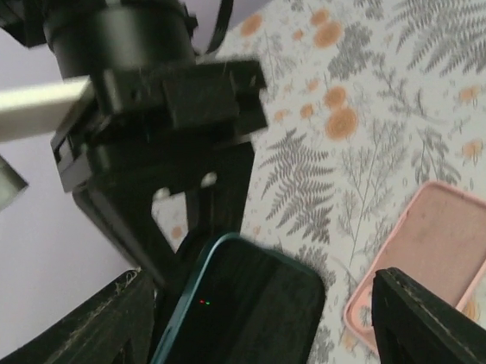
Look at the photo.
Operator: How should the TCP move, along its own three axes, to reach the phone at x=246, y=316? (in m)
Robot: left: 0.006 m, down: 0.055 m and forward: 0.041 m
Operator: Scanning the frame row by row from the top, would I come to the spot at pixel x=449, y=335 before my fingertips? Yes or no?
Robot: no
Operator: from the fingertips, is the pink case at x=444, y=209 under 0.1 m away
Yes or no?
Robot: no
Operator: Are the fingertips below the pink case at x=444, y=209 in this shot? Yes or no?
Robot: yes
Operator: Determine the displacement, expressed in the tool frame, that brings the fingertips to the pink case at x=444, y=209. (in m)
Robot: right: 0.160 m, down: 0.106 m and forward: 0.202 m
